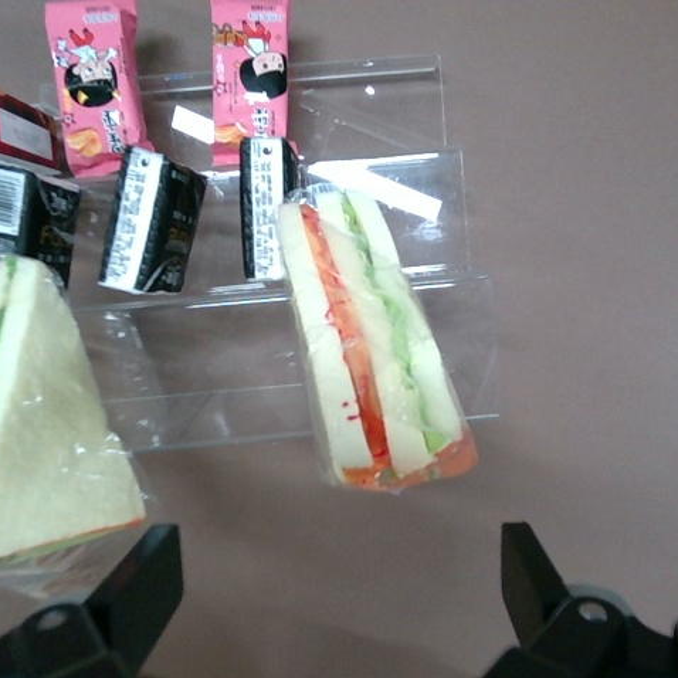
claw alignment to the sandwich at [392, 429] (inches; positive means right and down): [0.5, -0.8]
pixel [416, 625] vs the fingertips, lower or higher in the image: lower
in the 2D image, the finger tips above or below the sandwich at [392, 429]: below
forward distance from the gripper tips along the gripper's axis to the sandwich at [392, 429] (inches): 1.3
